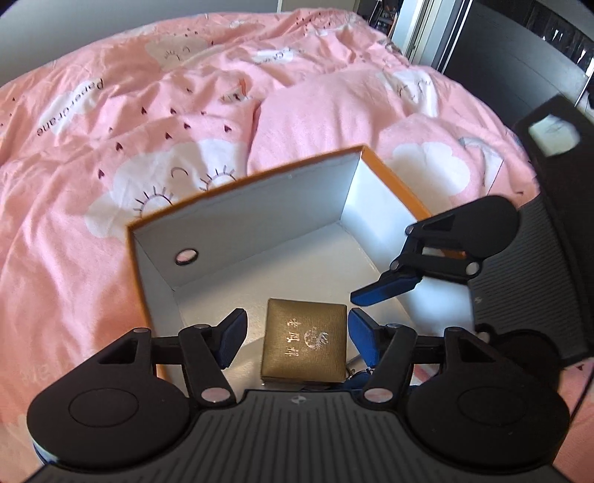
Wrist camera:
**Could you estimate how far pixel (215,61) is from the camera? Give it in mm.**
528mm

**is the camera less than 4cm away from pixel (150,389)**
No

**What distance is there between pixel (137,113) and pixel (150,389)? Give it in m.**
0.46m

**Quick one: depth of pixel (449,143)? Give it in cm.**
27cm

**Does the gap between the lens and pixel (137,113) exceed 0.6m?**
No

